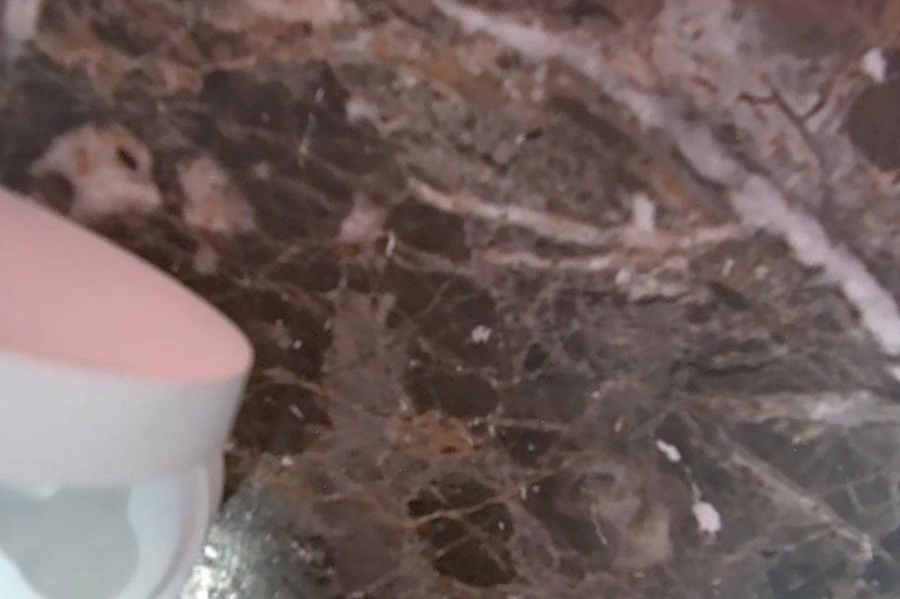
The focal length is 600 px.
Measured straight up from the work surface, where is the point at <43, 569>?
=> Its height is 18 mm.
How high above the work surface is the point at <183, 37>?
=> Its height is 0 mm.
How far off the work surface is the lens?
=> It's 86 mm up.
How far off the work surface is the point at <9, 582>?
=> Its height is 18 mm.
